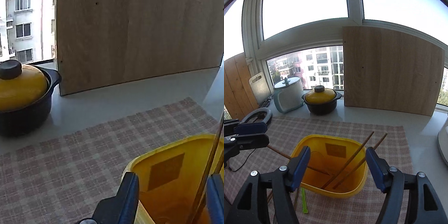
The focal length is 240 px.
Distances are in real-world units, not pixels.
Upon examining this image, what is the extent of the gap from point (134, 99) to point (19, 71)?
0.904ft

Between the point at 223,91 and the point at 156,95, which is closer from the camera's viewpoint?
the point at 156,95

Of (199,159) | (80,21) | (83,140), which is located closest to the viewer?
(199,159)

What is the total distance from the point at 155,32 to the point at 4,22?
1.280 ft

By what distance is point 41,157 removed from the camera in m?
0.411

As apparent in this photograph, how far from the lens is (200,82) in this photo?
665 millimetres

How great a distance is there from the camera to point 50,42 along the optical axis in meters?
0.621

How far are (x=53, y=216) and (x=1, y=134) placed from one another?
0.666 feet

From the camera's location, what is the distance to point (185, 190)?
1.070 ft

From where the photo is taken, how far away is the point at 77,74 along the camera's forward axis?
55.2 cm

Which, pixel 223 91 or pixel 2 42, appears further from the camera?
pixel 223 91

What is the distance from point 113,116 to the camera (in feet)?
1.686

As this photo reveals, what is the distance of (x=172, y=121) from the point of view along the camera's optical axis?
0.508 m

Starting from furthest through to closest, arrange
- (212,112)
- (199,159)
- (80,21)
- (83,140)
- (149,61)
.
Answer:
1. (149,61)
2. (212,112)
3. (80,21)
4. (83,140)
5. (199,159)

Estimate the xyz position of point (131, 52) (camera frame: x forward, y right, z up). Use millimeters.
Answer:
(589, 46, 149)

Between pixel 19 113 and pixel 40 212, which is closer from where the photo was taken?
pixel 40 212

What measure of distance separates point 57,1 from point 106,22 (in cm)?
12.6

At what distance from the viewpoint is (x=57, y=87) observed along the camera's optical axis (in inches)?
23.12

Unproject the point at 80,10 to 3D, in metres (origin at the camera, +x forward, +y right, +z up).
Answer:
(0.478, -0.075, 0.212)

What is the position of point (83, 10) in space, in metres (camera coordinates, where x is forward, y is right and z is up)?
(0.480, -0.070, 0.215)

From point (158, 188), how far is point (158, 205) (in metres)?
0.043

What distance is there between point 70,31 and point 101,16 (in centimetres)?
7.7

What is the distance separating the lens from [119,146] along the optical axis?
0.443 meters
